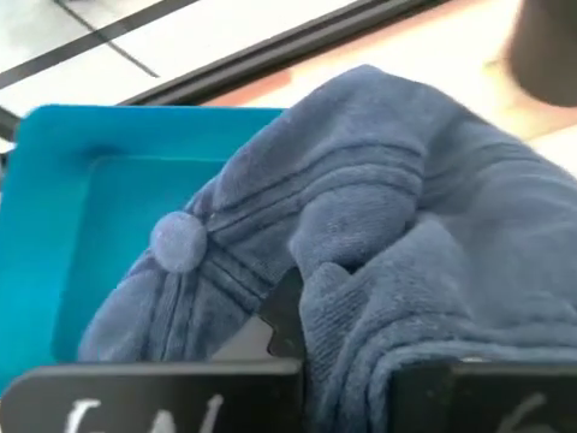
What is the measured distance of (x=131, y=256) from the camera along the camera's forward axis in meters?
0.30

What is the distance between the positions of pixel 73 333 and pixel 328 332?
279 mm

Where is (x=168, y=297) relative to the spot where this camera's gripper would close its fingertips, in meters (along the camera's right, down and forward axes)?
(-0.042, 0.005, 0.007)

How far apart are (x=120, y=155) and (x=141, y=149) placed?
0.070 feet

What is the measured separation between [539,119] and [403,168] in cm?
23.2

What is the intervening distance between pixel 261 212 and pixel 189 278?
3.0 cm

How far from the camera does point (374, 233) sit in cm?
9.6

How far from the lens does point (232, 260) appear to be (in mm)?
118

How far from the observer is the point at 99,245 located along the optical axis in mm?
301

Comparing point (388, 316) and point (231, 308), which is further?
point (231, 308)

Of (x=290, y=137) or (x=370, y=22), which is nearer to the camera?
(x=290, y=137)

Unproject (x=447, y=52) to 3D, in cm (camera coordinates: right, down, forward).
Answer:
(12.1, -12.5, 30.2)

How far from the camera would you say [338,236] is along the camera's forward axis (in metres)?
0.10

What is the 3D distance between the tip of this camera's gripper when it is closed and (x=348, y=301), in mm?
31

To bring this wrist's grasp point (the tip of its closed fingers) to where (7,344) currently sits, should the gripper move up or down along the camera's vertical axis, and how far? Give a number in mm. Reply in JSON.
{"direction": "down", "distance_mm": 62}

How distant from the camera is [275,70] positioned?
12.48 inches

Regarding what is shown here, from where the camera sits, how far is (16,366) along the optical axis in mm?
241

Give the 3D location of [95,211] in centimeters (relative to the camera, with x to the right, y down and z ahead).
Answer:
(-15.6, -0.4, 30.7)

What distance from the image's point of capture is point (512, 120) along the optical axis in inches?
11.10

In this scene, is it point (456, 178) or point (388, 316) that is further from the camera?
point (456, 178)

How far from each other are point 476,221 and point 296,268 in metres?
0.05

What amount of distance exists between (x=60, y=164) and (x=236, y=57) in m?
0.16

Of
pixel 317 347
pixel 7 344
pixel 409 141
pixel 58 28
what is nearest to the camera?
pixel 317 347

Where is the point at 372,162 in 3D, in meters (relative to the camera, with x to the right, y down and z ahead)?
(0.023, -0.015, 0.107)

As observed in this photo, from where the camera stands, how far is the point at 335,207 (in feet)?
0.34

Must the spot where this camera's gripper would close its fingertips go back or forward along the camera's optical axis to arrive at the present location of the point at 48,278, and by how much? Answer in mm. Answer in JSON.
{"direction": "forward", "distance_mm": 164}

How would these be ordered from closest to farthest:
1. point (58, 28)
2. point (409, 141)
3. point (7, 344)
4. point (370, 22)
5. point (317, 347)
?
point (317, 347)
point (409, 141)
point (7, 344)
point (370, 22)
point (58, 28)
